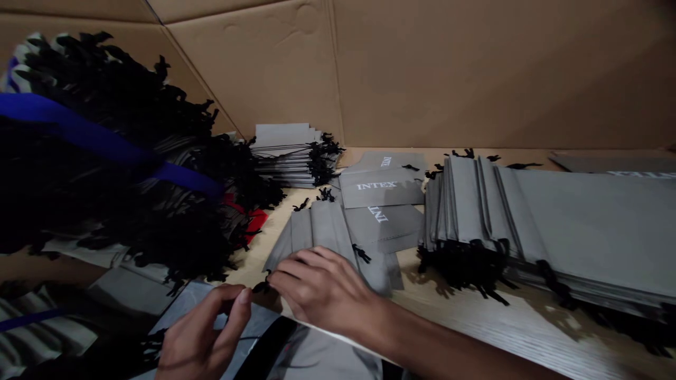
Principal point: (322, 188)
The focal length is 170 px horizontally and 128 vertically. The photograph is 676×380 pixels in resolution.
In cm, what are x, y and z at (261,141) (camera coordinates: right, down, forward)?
(-18.8, -19.1, 51.1)

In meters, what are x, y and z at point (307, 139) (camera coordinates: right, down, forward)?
(-0.045, -0.198, 0.509)

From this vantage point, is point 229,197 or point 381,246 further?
point 229,197

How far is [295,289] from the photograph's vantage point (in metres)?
0.18

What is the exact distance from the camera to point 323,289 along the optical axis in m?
0.18

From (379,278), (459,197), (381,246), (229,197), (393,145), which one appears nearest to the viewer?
(459,197)

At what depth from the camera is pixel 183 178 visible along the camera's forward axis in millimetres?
234

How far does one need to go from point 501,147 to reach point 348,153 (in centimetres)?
41.9

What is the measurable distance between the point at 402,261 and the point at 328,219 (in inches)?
5.66

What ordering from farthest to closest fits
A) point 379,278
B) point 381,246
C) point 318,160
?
1. point 318,160
2. point 381,246
3. point 379,278

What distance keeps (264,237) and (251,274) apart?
8.4 cm

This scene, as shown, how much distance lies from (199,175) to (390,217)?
34.1 cm

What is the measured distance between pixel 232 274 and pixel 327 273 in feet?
0.67

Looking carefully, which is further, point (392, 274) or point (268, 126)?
point (268, 126)

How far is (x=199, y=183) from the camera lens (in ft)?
0.83

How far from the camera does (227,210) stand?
30.9cm

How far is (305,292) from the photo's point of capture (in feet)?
0.56

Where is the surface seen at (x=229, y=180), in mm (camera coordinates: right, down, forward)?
(-171, -18, 303)

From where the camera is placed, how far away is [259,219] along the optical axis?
1.261 feet

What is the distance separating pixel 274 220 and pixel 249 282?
0.492ft

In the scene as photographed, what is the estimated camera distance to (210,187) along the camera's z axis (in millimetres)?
270

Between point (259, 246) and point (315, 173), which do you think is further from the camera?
point (315, 173)

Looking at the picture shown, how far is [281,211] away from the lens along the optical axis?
1.299ft
